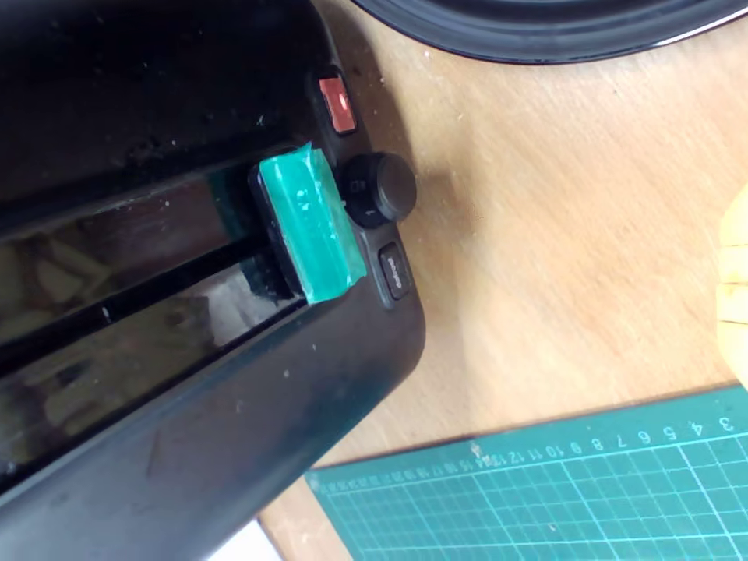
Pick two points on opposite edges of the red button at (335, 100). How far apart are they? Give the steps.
Physical span: about 2.7 cm
Endpoints: (328, 77), (347, 132)
Apparent span = sqrt((347 - 328)^2 + (132 - 77)^2) = 58 px
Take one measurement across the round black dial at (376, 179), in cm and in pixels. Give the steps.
Physical span: about 3.5 cm
Endpoints: (369, 153), (388, 224)
Apparent span = sqrt((388 - 369)^2 + (224 - 153)^2) = 73 px
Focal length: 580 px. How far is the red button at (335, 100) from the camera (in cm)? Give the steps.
Distance from the camera = focal length * physical span / apparent span = 580 * 2.7 / 58 = 27.0 cm
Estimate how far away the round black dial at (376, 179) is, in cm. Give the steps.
Distance from the camera = focal length * physical span / apparent span = 580 * 3.5 / 73 = 27.8 cm
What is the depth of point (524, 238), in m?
0.313
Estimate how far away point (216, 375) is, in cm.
22.1
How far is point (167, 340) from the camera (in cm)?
20.7
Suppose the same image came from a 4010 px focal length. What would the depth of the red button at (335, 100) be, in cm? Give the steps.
Distance from the camera = focal length * physical span / apparent span = 4010 * 2.7 / 58 = 186.7 cm
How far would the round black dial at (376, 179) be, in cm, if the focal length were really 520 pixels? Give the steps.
Distance from the camera = focal length * physical span / apparent span = 520 * 3.5 / 73 = 24.9 cm
